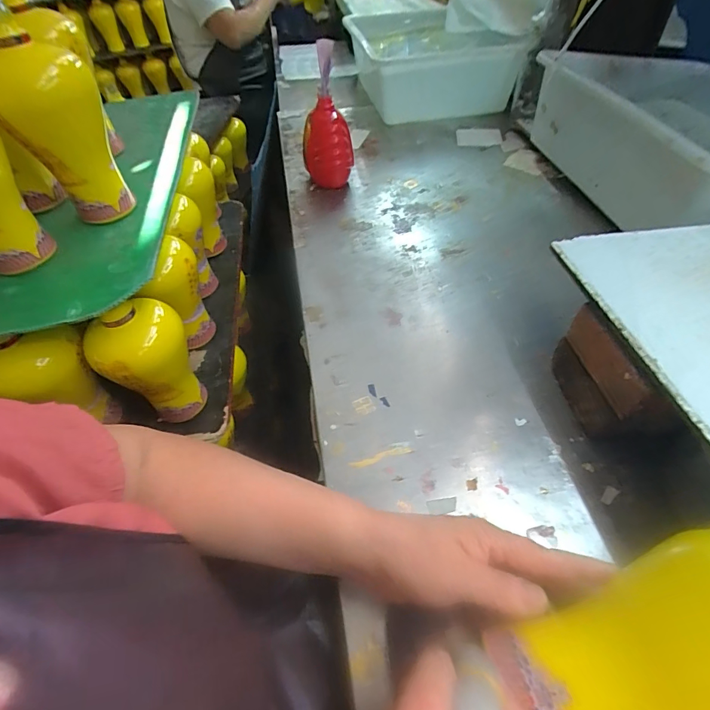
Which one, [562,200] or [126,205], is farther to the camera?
[562,200]

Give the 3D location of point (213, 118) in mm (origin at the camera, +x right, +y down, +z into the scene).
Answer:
(-386, -643, 1113)

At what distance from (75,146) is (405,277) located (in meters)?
0.434

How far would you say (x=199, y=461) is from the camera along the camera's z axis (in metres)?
0.333

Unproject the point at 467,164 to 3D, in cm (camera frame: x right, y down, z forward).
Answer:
(23.5, -39.8, 85.3)

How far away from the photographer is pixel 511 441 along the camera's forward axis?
44.4cm

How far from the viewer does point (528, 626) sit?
24.4cm

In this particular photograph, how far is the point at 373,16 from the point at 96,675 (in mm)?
1185

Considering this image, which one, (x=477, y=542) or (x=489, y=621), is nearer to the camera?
(x=489, y=621)

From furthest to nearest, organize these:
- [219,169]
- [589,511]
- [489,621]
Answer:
[219,169] → [589,511] → [489,621]

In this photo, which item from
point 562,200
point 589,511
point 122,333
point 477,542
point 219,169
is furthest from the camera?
point 219,169

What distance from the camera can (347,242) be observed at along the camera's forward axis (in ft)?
2.278

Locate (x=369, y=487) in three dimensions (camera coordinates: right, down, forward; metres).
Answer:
(0.014, 0.136, 0.417)

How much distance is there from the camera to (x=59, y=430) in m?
0.266

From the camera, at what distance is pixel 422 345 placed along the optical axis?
1.766 feet

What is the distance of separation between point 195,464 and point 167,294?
0.966ft

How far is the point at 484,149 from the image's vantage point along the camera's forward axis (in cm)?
90.0

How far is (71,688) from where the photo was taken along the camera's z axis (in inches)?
6.48

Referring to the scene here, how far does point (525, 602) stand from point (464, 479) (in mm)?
167

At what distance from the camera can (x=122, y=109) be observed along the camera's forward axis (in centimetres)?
67.8

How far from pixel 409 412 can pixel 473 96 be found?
2.981 ft

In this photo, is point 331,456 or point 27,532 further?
point 331,456

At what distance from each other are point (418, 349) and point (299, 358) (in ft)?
1.456
